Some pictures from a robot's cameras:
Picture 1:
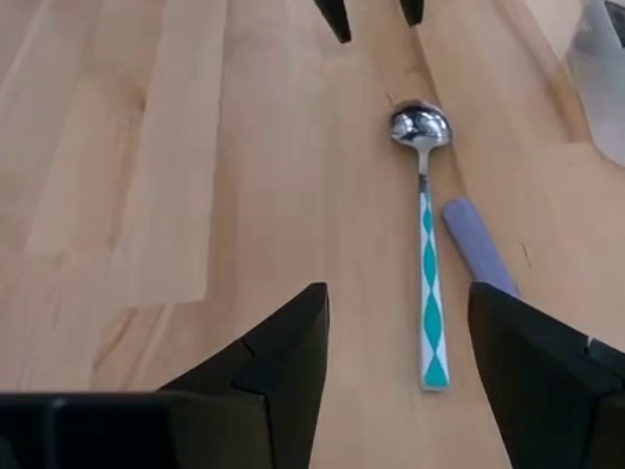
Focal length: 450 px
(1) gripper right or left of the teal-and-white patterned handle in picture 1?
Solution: left
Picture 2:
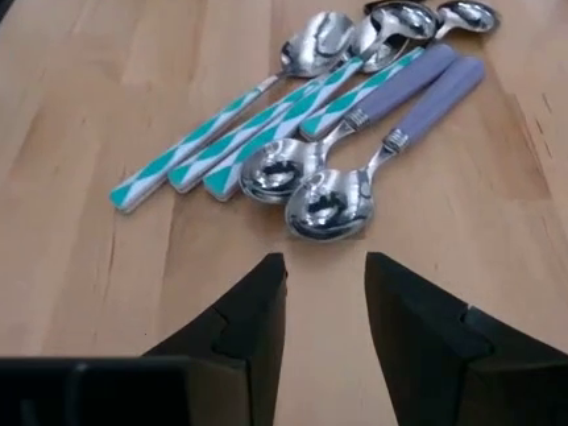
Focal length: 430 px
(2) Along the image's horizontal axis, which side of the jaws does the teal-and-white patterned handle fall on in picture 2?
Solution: left
